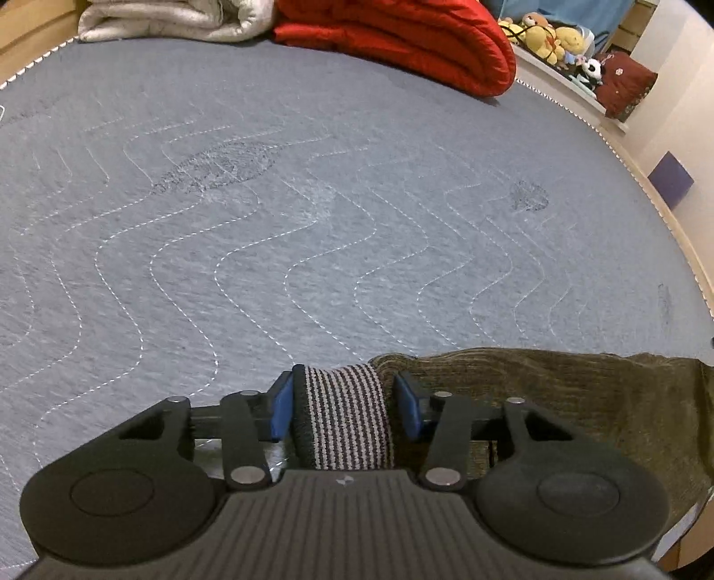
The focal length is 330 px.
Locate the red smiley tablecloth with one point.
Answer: no red smiley tablecloth visible
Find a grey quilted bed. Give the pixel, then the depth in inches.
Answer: (267, 200), 12.6 inches
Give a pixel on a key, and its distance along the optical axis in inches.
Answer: not in frame
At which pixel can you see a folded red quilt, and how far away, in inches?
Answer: (424, 40), 22.4 inches
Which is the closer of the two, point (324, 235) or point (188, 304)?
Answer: point (188, 304)
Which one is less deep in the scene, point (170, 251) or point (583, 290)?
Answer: point (170, 251)
